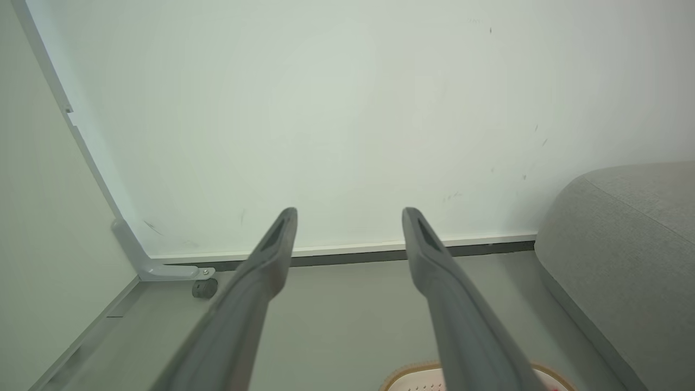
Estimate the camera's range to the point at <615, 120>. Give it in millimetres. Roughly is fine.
around 614 mm
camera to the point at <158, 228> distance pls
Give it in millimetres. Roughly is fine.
around 719 mm
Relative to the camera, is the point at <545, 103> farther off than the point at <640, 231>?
yes
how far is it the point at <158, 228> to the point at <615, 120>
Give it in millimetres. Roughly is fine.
around 1231 mm
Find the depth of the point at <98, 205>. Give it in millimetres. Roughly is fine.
around 585 mm
